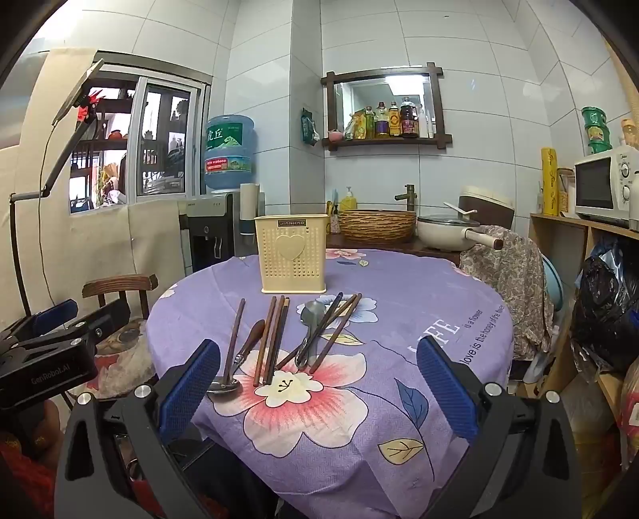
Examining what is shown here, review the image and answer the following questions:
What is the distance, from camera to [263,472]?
0.16 m

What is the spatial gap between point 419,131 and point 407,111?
5.19 inches

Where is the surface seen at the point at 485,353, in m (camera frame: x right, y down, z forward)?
(0.211, 0.107, 0.247)

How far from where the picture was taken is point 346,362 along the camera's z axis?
26.6cm

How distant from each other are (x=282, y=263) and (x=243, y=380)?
0.909 feet

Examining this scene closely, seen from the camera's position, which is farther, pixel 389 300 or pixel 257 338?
pixel 389 300

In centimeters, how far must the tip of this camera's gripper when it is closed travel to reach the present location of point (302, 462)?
12.3

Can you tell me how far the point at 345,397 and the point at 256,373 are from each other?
10.3cm

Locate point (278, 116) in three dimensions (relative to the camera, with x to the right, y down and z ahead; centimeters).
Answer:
(-21.1, -79.5, 108.9)

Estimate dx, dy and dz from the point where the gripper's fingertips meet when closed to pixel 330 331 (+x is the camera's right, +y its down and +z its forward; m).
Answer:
(0.016, 0.052, 0.211)

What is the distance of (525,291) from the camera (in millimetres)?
714

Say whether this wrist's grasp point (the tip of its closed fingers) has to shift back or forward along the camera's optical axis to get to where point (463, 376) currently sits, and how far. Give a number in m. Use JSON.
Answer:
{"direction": "back", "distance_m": 0.054}

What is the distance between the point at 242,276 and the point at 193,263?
775mm

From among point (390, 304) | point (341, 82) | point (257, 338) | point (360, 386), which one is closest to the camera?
point (360, 386)

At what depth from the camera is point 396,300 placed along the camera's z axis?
0.43 m

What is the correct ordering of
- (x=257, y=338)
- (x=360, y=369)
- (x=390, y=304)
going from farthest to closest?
(x=390, y=304) > (x=257, y=338) > (x=360, y=369)

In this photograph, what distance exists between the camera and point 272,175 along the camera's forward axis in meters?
1.19

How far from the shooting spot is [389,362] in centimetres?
25.4

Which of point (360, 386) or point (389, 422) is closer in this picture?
point (389, 422)

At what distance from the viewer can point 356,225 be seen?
1.04m

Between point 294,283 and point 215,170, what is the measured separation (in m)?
0.87

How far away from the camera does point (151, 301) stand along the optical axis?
100.8 centimetres

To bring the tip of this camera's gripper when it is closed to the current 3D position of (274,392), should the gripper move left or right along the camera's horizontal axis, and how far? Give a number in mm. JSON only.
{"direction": "left", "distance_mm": 45}

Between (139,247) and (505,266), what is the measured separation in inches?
62.01

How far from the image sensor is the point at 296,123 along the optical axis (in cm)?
113.3

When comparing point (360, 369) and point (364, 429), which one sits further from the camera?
point (360, 369)

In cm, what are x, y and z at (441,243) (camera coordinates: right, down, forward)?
(47.8, -10.0, 86.9)
